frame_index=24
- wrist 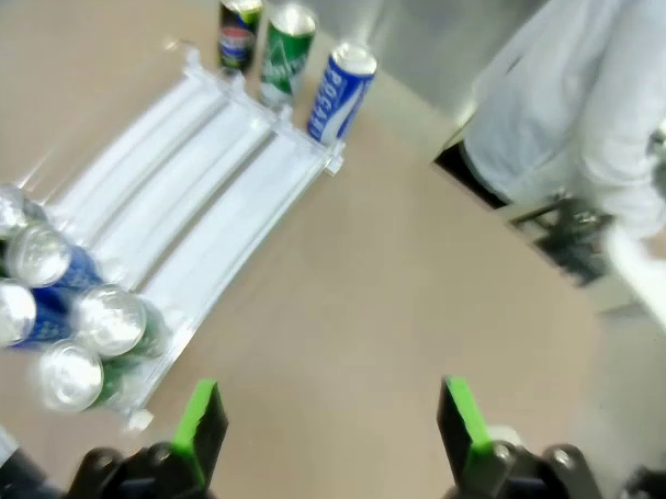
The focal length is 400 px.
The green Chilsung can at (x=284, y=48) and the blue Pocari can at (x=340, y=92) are 3.1 in apart.
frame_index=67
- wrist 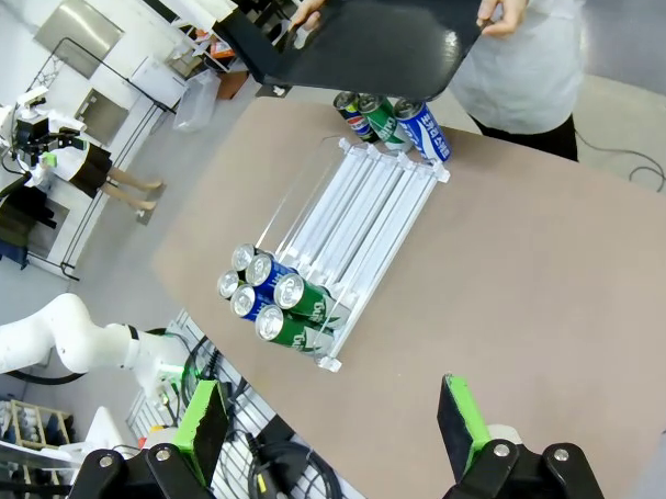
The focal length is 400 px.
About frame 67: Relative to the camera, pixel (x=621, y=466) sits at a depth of 13.4 in.
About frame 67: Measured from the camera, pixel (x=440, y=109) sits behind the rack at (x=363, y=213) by 46.3 in.
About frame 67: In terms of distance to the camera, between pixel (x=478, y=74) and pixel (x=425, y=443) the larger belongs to pixel (x=478, y=74).
